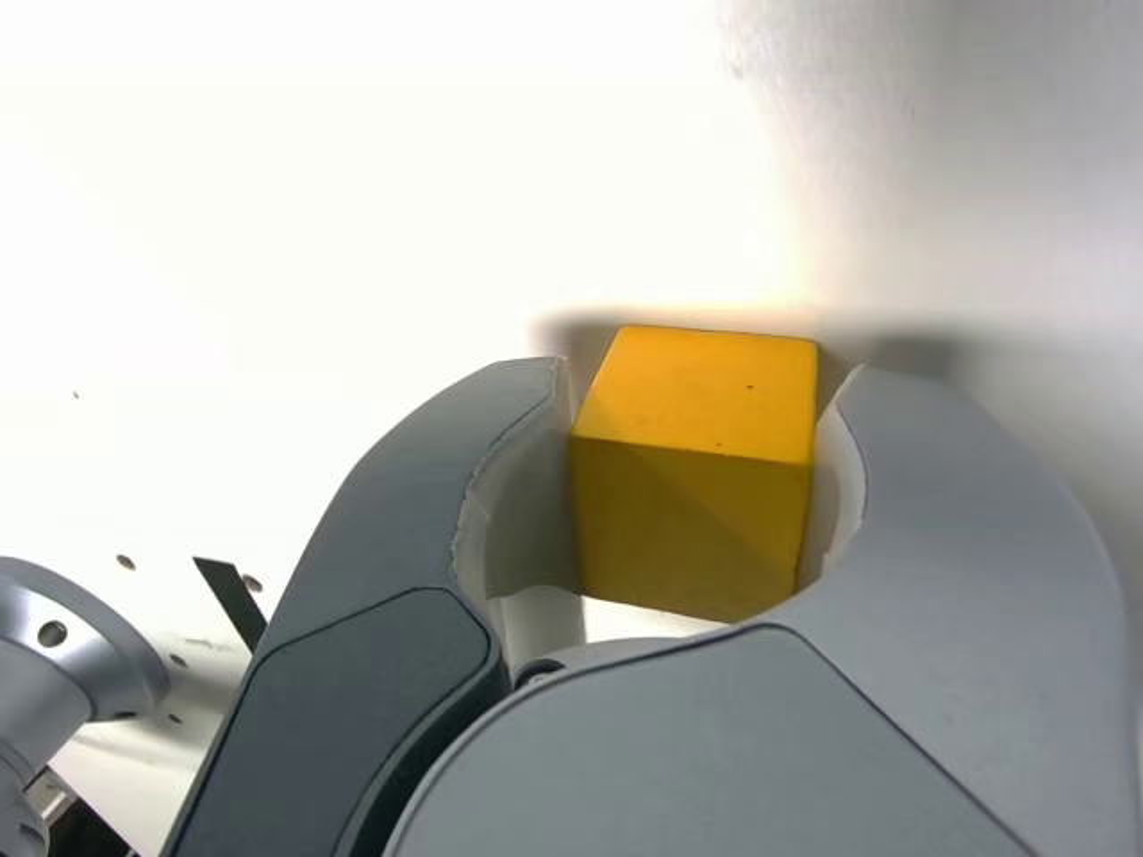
**Would a block dropped immediately to the image-left of the yellow cube seen at (692, 436) crowd the space between the yellow cube seen at (692, 436) and the black strip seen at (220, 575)?**
Yes

**Printing this photo line by line beginning at the top, would the black strip start printing later than the yellow cube seen at (692, 436)?**
Yes

**If a tool sweeps the black strip rightward in the camera image, does the black strip get closer to the yellow cube seen at (692, 436)?**
Yes

**Scanning the photo bottom row first and moving up, which gets encountered later, the yellow cube seen at (692, 436) or the black strip?**
The yellow cube

